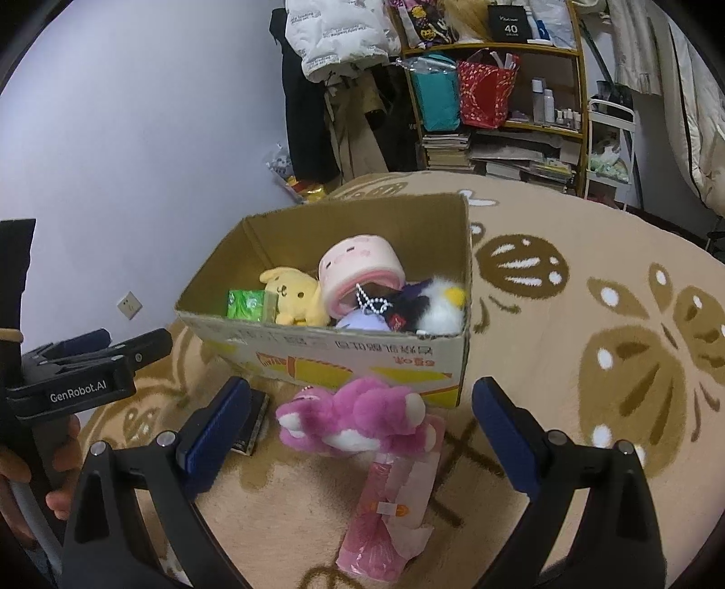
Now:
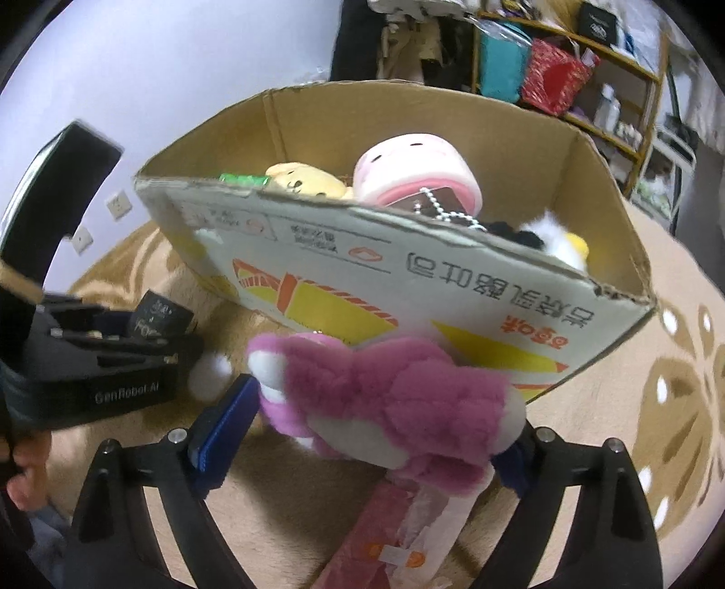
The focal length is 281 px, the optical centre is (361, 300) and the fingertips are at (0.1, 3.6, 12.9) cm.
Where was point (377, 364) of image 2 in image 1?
[343, 401]
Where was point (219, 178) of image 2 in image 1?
[229, 296]
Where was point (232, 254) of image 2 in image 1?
[254, 349]
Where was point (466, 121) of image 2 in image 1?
[383, 214]
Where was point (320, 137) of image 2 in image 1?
[290, 245]
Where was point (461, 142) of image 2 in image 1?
[384, 230]
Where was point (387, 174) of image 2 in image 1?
[335, 277]
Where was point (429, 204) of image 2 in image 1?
[361, 294]
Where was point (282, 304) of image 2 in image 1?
[291, 372]
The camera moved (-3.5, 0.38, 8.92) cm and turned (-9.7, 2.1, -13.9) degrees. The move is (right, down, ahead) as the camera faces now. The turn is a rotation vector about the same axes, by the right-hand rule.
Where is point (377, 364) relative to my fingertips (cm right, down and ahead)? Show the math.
Same point in image 1: (343, 401)
Lens distortion: too large to triangulate
Estimated depth ≈ 8.6 cm
Right of the camera = (x − centre x) × depth ÷ focal length = (377 − 361) × 8.6 ÷ 281 = 0.5 cm
Down from the camera = (y − centre y) × depth ÷ focal length = (364 − 300) × 8.6 ÷ 281 = 2.0 cm
From the fingertips = (right, down, depth) − fingertips = (0.5, 2.0, 8.6) − (0.1, 3.6, 12.9) = (0.4, -1.6, -4.3) cm
Would closing now pinch that exact spot? no
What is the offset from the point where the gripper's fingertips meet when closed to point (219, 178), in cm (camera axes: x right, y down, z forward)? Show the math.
Same point in image 1: (229, 296)
Lens distortion: too large to triangulate
Estimated depth ≈ 17.9 cm
Right of the camera ≈ -10.9 cm
Down from the camera ≈ -9.4 cm
From the fingertips = (right, down, depth) − fingertips = (-10.9, -9.4, 17.9) − (0.1, 3.6, 12.9) = (-11.0, -13.0, 5.0) cm
Would closing now pinch that exact spot? no
